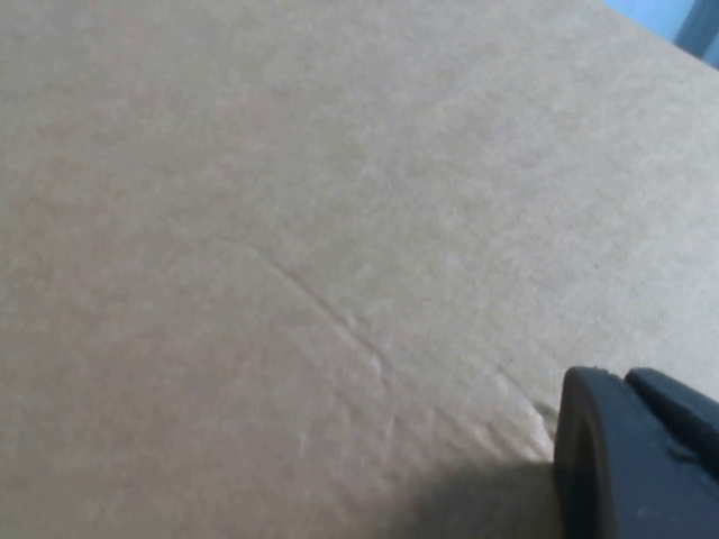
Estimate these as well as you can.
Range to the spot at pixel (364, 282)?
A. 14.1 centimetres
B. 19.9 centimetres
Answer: A
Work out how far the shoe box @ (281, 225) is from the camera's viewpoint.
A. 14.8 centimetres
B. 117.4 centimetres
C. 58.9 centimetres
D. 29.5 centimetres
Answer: A
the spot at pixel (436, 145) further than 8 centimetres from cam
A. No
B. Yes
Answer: B
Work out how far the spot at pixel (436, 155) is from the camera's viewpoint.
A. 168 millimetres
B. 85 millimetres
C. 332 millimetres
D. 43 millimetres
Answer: A
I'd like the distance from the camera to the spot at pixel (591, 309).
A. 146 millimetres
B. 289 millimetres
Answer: A
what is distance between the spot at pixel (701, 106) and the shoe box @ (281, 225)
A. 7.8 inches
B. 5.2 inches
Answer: B
